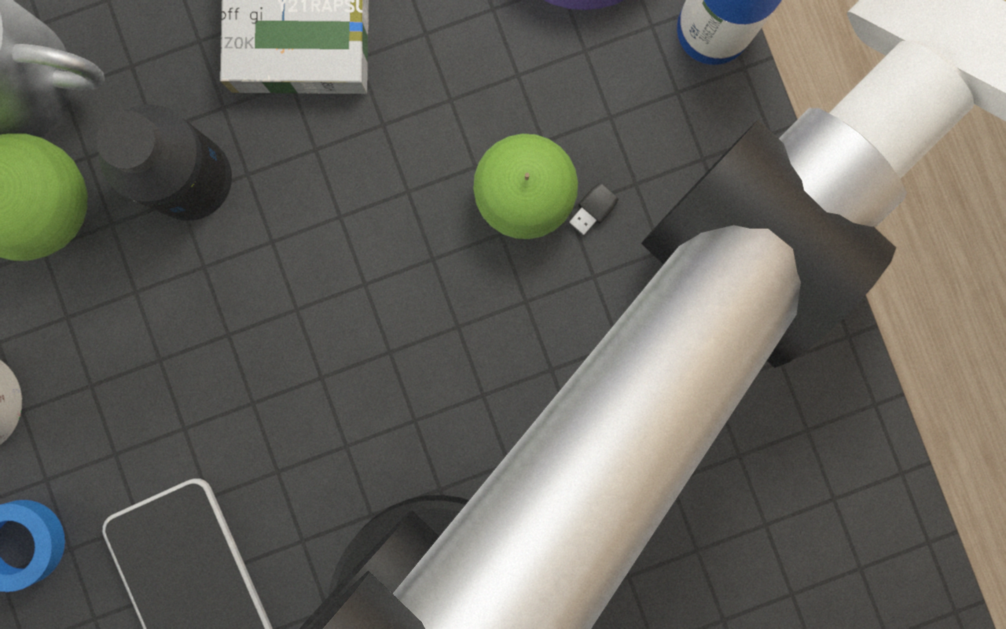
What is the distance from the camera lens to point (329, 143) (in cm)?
65.4

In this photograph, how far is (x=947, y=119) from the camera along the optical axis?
0.561m

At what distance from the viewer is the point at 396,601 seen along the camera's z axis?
0.381m

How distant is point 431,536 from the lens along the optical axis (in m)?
0.507

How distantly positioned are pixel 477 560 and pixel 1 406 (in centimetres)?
35.5

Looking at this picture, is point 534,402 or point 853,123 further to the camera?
point 534,402

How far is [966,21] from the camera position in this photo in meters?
0.563

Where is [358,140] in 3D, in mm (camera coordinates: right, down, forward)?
(-89, -108, 654)

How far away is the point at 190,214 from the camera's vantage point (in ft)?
2.068

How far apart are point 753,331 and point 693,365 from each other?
4.8 cm

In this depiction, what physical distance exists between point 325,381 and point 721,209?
26.1 centimetres

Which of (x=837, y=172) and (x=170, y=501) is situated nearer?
(x=837, y=172)

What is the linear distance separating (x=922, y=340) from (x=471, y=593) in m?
0.972

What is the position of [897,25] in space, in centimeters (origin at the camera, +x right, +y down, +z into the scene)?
(21.9, -16.0, 58.6)

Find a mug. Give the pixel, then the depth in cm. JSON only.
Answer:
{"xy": [32, 82], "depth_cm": 60.6}

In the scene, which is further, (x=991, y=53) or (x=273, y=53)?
(x=273, y=53)

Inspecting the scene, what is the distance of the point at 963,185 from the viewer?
0.995 m

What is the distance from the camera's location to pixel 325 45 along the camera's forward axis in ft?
2.061
